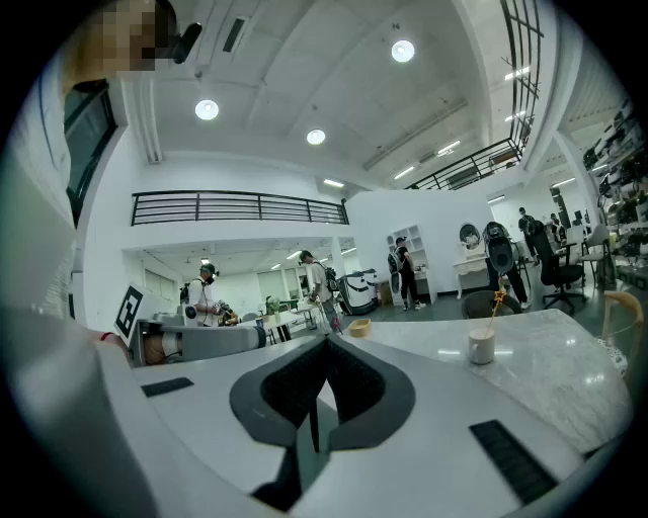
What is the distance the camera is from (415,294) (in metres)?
3.081

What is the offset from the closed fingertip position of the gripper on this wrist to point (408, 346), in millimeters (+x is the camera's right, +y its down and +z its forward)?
(353, 312, 454)

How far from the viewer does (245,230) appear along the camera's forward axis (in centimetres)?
317.2

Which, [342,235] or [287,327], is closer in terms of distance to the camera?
[287,327]

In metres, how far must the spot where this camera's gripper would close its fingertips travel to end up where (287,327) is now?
1.723

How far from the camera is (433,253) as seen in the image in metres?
3.145

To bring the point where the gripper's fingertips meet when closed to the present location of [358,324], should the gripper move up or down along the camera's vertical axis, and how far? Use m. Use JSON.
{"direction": "down", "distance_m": 0.361}

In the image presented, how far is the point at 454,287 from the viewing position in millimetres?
2826

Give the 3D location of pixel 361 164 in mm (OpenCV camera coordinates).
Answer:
(1441, -4086, 5718)

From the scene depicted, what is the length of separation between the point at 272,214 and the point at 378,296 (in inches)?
139.76

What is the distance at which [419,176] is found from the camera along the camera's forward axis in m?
4.628

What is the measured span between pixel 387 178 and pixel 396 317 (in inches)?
212.94

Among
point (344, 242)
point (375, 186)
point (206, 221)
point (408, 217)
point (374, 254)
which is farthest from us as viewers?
point (375, 186)

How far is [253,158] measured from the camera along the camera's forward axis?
3.577m

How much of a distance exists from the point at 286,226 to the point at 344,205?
93.43 inches

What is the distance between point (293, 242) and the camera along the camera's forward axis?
420.9 centimetres

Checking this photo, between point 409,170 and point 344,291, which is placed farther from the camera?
point 409,170

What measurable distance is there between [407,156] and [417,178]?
0.949 metres

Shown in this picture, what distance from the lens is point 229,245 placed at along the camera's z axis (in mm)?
3334

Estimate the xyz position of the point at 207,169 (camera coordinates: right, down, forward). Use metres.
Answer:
(-3.125, -2.389, 2.997)

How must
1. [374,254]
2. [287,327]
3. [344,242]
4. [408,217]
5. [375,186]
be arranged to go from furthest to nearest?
[375,186] > [344,242] > [374,254] > [408,217] > [287,327]

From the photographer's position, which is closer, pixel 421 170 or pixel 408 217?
pixel 408 217

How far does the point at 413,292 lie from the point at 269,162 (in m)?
5.178

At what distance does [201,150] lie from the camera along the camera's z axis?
274.8 cm

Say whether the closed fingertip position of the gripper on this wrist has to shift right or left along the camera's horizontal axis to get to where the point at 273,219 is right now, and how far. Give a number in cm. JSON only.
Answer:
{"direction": "left", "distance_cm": 136.6}

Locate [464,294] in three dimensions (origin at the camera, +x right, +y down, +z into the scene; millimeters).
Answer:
(2934, 721, 2603)

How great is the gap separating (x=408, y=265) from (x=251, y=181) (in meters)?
4.485
